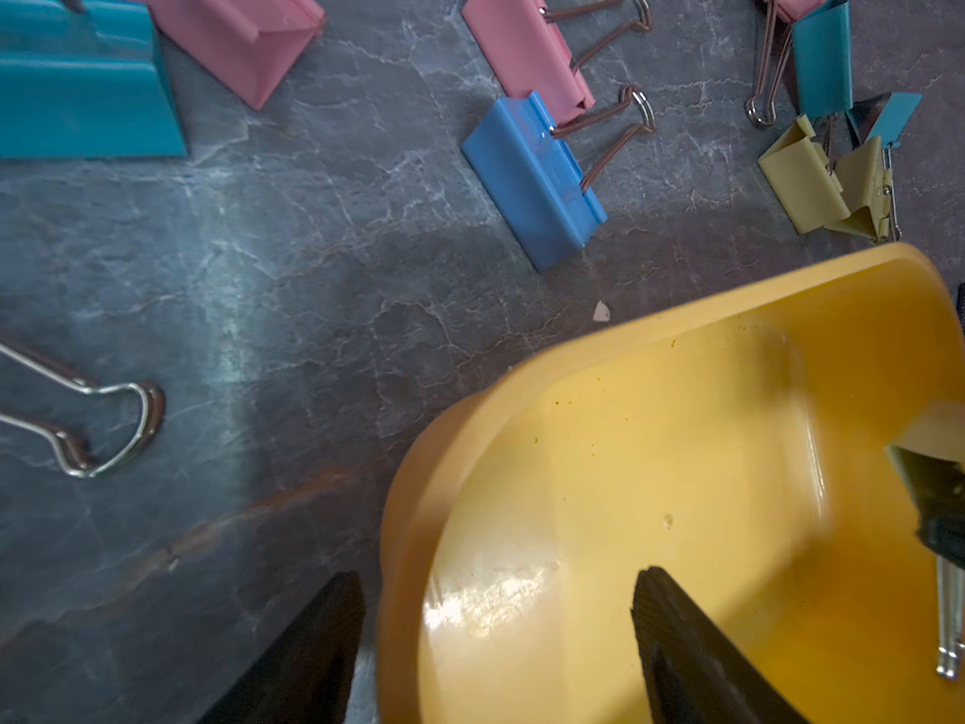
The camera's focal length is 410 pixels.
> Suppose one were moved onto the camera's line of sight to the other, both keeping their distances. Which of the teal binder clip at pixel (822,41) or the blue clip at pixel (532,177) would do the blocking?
the blue clip
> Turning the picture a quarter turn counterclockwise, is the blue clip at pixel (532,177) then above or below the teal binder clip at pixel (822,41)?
below
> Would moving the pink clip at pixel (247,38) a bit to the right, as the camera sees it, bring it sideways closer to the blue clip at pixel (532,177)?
yes
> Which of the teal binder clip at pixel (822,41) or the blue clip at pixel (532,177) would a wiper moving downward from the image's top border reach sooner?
the teal binder clip
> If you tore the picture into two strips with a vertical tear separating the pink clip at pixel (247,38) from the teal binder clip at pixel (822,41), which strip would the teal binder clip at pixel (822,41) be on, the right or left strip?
right
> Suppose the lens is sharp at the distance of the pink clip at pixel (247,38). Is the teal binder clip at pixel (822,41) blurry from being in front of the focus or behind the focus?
behind the focus
